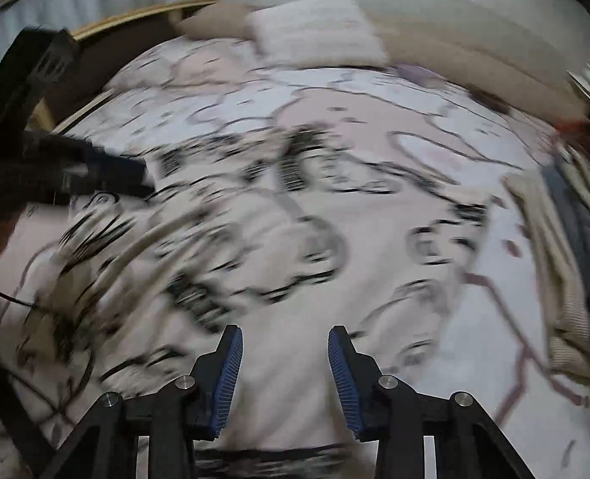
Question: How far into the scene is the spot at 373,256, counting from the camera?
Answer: About 20.3 cm.

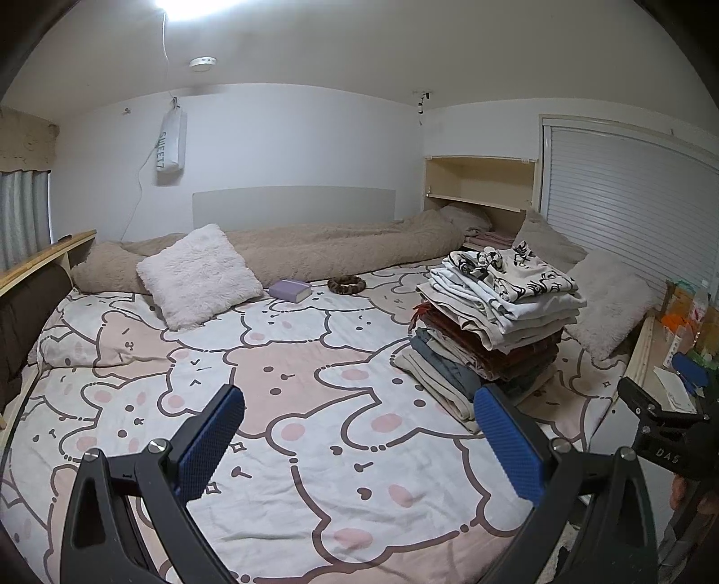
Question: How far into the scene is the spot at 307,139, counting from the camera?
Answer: About 122.6 cm.

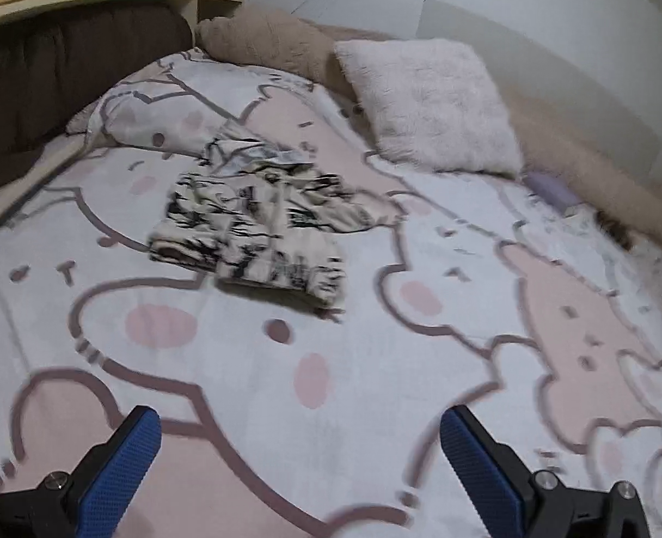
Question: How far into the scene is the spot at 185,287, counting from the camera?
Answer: About 27.5 cm.

